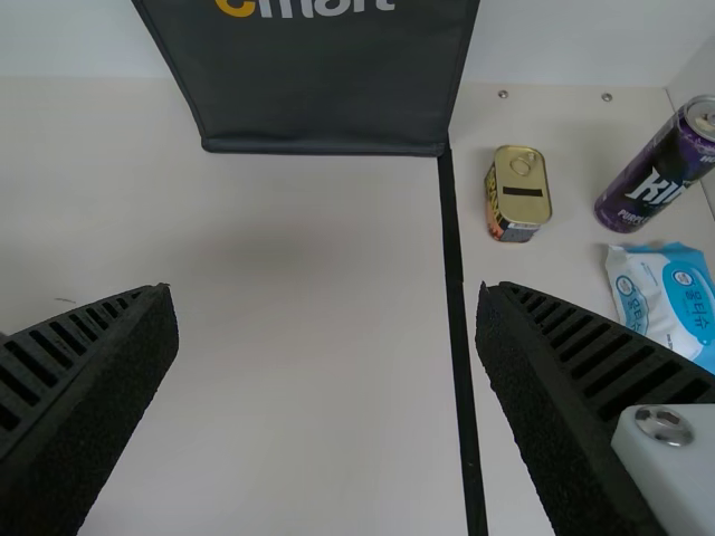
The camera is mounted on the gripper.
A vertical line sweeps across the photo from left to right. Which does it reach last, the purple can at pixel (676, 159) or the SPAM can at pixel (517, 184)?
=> the purple can
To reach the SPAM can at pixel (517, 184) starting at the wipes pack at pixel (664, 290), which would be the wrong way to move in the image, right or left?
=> right
